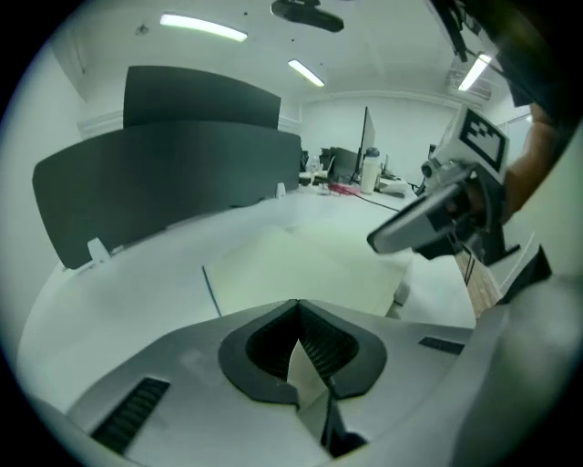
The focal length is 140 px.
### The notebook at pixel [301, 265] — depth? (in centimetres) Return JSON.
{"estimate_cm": 19.3}

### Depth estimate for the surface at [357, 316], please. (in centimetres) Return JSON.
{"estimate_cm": 7.7}

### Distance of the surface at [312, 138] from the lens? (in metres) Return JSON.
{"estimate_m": 3.579}

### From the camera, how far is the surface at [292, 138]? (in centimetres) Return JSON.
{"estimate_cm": 47.6}

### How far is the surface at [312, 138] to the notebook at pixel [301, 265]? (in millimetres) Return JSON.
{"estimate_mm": 4472}

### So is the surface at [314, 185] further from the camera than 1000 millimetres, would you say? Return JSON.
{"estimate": false}

